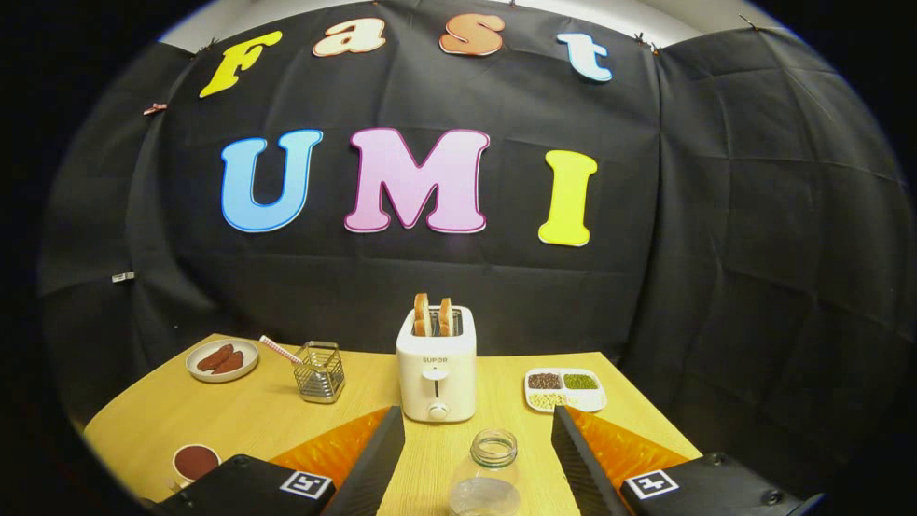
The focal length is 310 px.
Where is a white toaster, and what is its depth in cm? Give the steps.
Position in the image: (435, 358)
Opposite edges: (398, 365), (475, 363)
Size in pixels = √((475 - 398)² + (365 - 363)²) = 77 px
Physical size ≈ 10.9 cm
Depth = focal length × physical size / size in pixels = 310 × 10.9 / 77 = 43.9 cm
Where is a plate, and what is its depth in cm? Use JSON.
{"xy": [244, 344], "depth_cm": 57.8}
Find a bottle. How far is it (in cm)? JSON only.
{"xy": [485, 496], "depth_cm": 17.0}
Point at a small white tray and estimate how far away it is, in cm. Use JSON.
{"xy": [584, 398], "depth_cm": 50.0}
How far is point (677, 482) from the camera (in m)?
0.057
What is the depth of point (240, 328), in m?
0.674
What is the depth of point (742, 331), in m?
0.636
